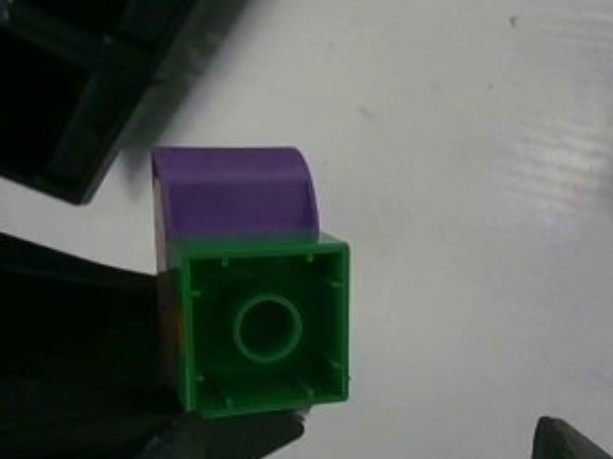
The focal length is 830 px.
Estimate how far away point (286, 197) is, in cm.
17.0
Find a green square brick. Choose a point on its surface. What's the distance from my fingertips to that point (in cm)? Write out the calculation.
Where the fingertips would meet: pixel (367, 433), depth ~ 14.9 cm
Green square brick: pixel (261, 301), depth ~ 15.3 cm
Ahead = object depth - fingertip depth = 15.3 - 14.9 = 0.4 cm
Right of the fingertips ~ -2.0 cm
Down from the fingertips ~ -2.4 cm
Distance = sqrt(ahead**2 + right**2 + down**2) = sqrt(0.4**2 + (-2.0)**2 + (-2.4)**2) = 3.1 cm
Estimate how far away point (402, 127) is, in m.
0.31
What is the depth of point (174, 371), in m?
0.16
